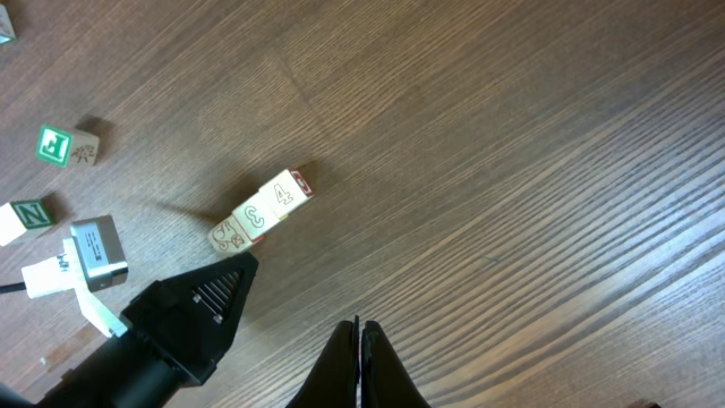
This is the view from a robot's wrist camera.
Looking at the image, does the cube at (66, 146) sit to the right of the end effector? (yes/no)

no

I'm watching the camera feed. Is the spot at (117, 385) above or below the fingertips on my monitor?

below

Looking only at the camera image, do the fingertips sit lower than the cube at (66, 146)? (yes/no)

yes

